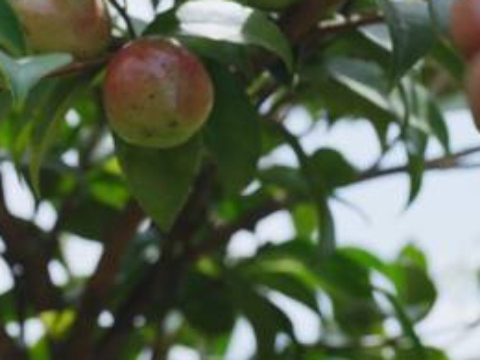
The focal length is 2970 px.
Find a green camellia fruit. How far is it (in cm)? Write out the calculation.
Pixel: (157, 93)
Edge pixels: (124, 47), (187, 139)
Apparent size = √((187 - 124)² + (139 - 47)²) = 112 px
Physical size ≈ 3.3 cm
Distance from the camera = focal length · physical size / apparent size = 2970 · 3.3 / 112 = 87.5 cm
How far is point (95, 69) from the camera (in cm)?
91.6
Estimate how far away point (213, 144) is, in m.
0.943
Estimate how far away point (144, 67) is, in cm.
88.0
